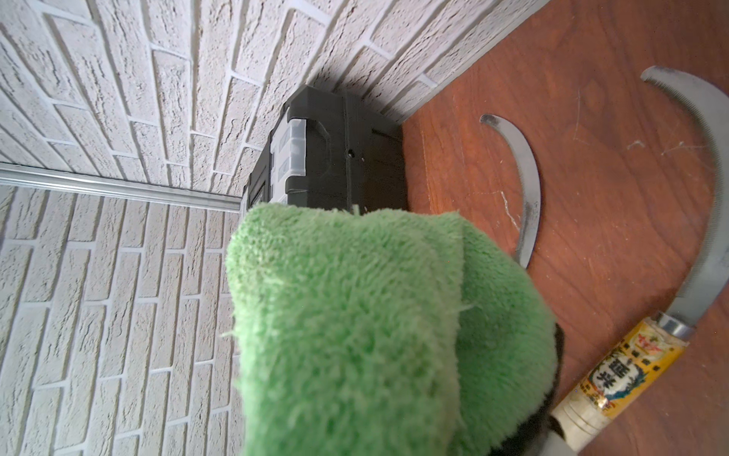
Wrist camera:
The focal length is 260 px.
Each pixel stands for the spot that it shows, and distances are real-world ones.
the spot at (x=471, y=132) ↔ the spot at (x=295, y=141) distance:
0.209 m
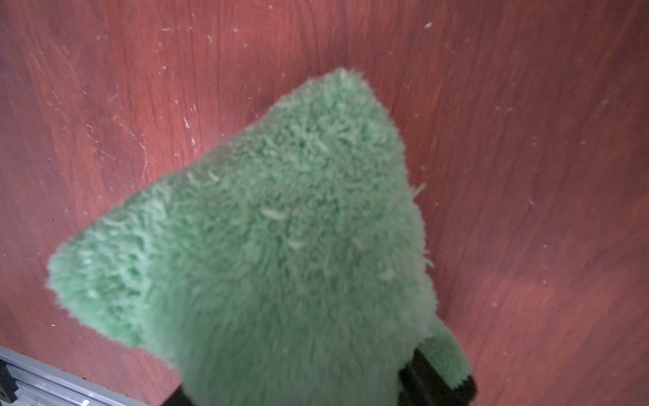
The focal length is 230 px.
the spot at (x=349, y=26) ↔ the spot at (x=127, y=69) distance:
0.105 m
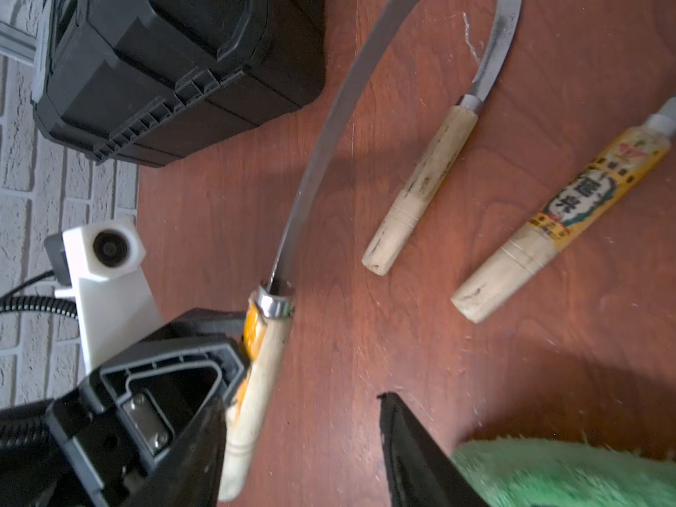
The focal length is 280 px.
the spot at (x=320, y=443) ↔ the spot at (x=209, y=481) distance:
0.233 m
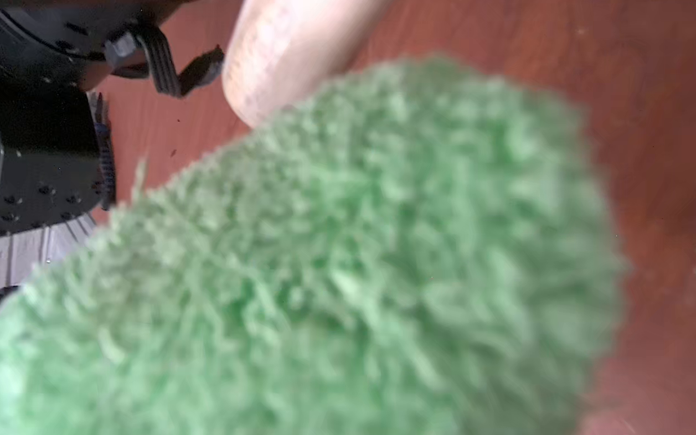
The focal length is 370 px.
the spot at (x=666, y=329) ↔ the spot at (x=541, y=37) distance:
0.125 m
